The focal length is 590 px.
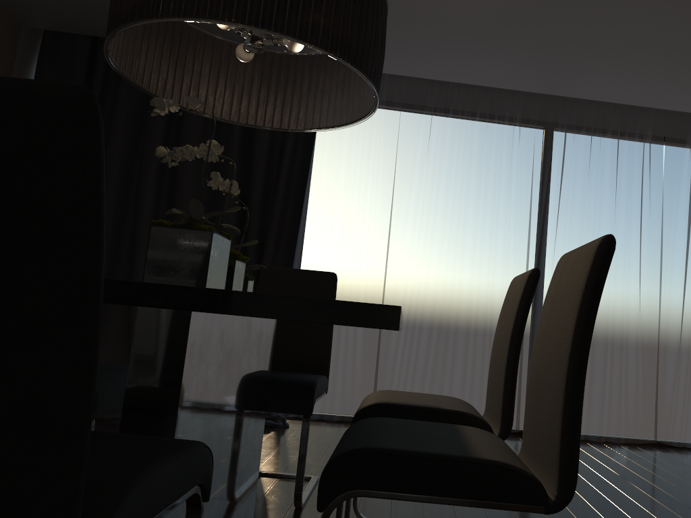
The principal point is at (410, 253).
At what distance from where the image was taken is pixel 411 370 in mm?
4452

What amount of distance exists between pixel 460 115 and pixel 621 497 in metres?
3.00

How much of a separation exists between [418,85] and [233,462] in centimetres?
358

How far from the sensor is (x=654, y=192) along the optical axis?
15.8ft

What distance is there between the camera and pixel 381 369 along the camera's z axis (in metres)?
4.43

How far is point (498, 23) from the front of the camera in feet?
11.2

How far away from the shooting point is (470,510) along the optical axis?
8.14 ft

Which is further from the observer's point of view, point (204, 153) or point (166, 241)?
point (204, 153)

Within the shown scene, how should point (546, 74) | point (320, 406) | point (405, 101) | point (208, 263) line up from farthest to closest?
point (405, 101), point (320, 406), point (546, 74), point (208, 263)

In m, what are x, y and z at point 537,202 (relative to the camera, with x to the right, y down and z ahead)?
(1.00, -0.40, 4.69)

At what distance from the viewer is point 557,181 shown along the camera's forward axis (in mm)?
4682

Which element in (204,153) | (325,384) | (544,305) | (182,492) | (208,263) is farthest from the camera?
(325,384)

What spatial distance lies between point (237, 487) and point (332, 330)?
1042 millimetres

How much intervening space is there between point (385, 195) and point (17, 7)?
2.68 metres

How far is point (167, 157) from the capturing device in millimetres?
1698

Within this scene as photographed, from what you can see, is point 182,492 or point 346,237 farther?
point 346,237

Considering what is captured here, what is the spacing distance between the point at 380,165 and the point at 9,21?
2622 mm

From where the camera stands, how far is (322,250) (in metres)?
4.50

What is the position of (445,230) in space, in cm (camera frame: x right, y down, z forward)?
(27, -17, 456)

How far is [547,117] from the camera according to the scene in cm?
479

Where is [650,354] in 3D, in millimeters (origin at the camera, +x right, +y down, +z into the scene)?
(1876, 795, 4655)

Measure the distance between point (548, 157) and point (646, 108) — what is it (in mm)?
933

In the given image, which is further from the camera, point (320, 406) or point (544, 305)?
point (320, 406)
